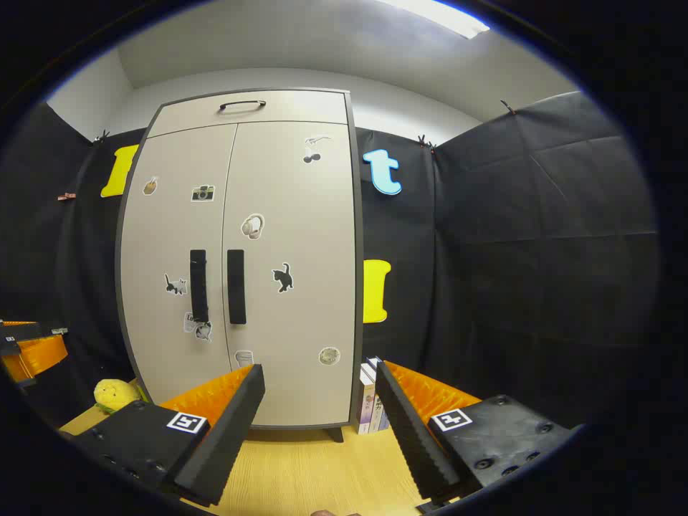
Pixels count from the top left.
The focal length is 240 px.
| the pale double-door shoe cabinet at <288, 236> observed depth | 15.6 inches. |
| pixel <218, 356> observed depth | 14.0 inches. |
| pixel <148, 312> observed depth | 12.6 inches. |
| pixel <183, 221> observed depth | 13.8 inches. |
| pixel <479, 214> observed depth | 33.0 inches. |
| pixel <239, 203> observed depth | 14.9 inches. |
